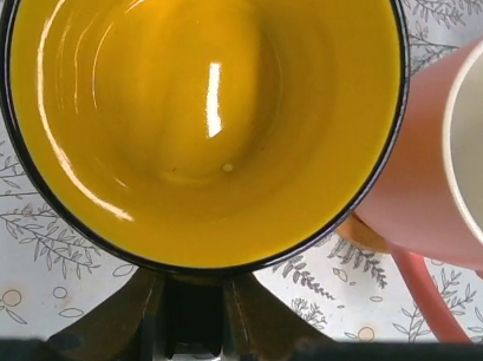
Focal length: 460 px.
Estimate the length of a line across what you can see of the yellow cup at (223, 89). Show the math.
Real size ≈ 8.5 cm
Edge pixels: (0, 89), (405, 89)
Size in the image = 405 - 0 = 405 px
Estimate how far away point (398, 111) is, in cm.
10.0
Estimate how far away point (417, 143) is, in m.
0.141
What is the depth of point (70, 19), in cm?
10.4
